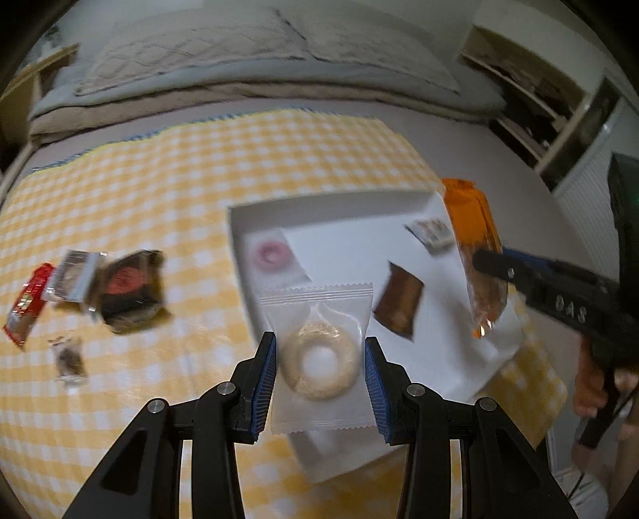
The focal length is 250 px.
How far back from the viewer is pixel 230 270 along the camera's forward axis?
10.03 inches

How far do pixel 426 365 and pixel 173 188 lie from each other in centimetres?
39.1

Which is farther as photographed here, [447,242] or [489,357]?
[447,242]

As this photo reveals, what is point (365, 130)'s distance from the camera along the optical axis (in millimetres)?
444

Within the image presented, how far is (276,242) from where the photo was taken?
27.5 cm

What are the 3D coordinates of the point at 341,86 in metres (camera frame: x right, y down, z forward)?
(0.074, -0.514, 0.534)

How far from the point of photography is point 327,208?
28.6 centimetres

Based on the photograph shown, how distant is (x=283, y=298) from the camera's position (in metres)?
0.133

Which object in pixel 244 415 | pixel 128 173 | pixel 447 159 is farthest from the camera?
pixel 447 159

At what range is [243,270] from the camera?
0.825 feet

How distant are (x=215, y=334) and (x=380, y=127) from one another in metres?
0.515

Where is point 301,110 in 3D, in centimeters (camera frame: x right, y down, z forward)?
(-2.6, -33.4, 42.7)

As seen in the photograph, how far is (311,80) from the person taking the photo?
19.87 inches

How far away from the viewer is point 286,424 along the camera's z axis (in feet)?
0.395

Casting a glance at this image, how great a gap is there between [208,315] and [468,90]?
1.070m

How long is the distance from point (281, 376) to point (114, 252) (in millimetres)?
271

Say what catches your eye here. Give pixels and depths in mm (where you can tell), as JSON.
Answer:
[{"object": "loose snack packets", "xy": [80, 279]}, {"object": "checked cloth", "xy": [159, 191], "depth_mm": 290}]

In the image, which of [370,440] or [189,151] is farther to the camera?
[189,151]
